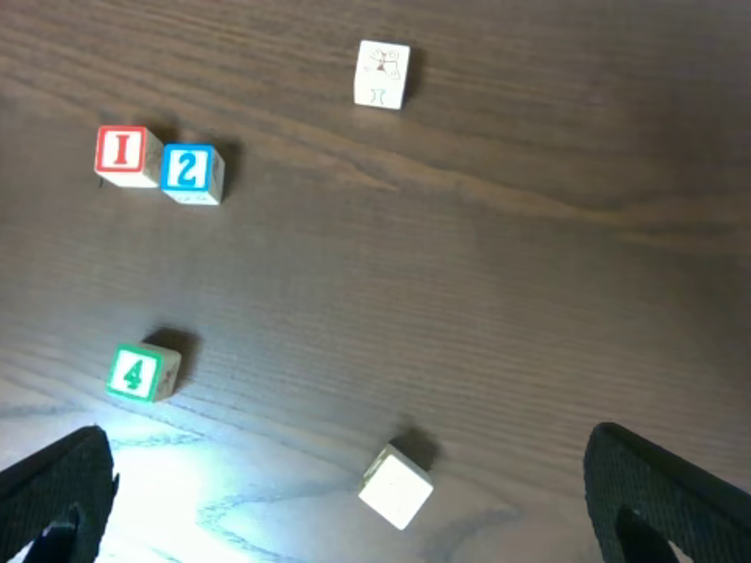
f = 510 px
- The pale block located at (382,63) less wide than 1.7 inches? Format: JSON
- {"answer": true}
